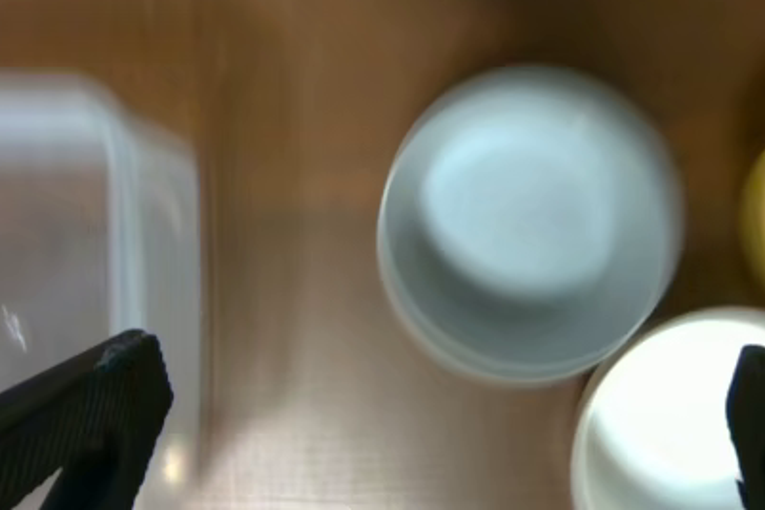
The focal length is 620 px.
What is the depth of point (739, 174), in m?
0.302
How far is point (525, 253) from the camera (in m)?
0.297
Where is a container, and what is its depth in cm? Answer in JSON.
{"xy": [18, 195], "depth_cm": 29.5}
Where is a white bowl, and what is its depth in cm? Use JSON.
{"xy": [531, 220], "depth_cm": 29.8}
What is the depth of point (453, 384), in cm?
29.3
